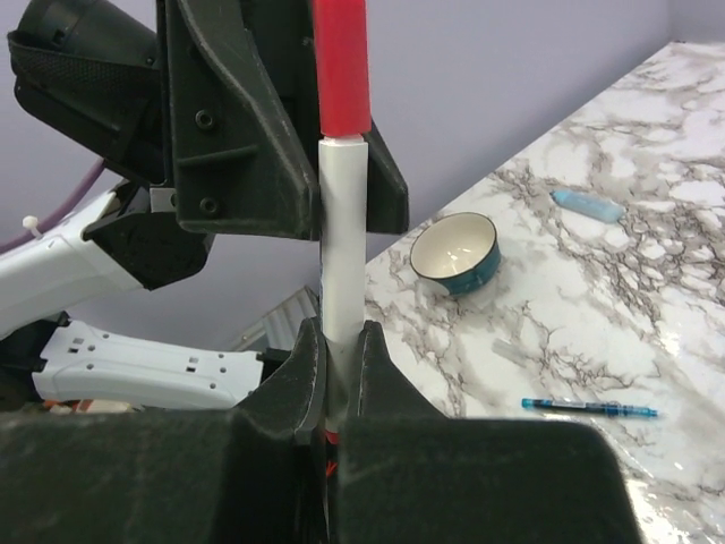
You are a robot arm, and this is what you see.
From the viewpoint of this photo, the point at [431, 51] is 62.1 cm away.
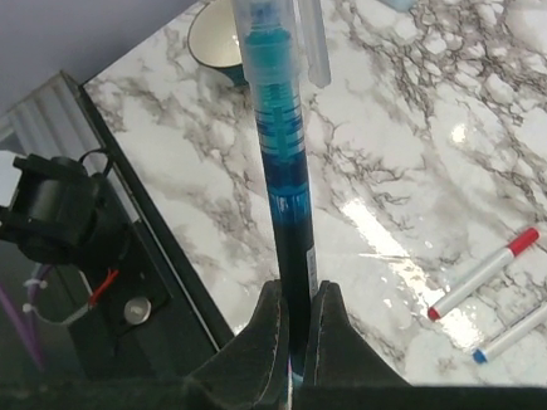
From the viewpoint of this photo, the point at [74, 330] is 54.0 cm away.
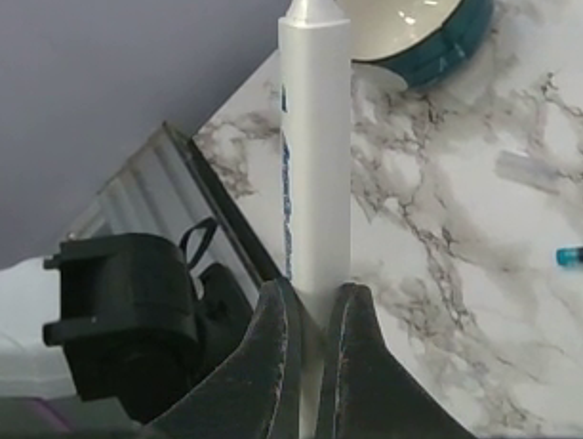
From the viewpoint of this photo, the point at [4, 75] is 62.6 cm away.
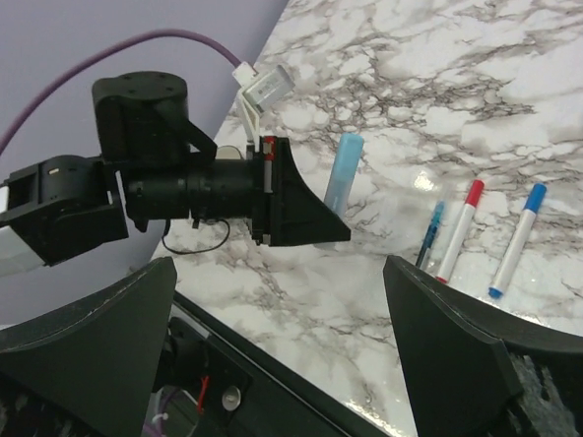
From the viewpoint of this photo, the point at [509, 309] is 35.9 cm away.
